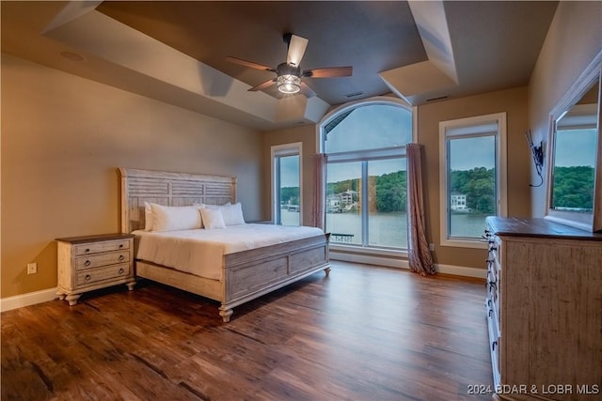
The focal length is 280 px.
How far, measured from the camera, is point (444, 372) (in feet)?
6.15

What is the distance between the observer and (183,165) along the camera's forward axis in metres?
4.70

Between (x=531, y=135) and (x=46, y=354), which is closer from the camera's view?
(x=46, y=354)

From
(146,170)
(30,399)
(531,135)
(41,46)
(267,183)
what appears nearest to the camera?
(30,399)

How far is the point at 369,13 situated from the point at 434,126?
230cm

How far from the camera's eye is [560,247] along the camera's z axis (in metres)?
1.44

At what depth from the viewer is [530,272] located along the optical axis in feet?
4.93

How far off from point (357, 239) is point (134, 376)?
162 inches

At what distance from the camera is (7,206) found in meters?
2.96

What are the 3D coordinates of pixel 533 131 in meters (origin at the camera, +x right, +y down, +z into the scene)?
(2.81, -0.84, 3.32)

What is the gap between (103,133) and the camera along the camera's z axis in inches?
147

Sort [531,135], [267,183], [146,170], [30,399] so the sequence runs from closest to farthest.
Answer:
[30,399] < [531,135] < [146,170] < [267,183]

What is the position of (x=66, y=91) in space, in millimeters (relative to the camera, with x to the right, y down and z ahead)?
(-2883, -1340, 3379)

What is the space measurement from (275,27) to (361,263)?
12.8 ft

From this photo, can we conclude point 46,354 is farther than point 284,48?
No

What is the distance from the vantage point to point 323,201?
536 centimetres

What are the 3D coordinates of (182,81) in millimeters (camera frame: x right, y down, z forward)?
(-1626, -1632, 3758)

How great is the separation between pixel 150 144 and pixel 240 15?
8.09 feet

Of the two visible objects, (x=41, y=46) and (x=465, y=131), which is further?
(x=465, y=131)

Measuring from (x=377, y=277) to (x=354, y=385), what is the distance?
2.51 metres

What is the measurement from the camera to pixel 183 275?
3.11 m

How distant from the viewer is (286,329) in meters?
2.53

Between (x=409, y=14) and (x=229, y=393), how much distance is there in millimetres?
3578
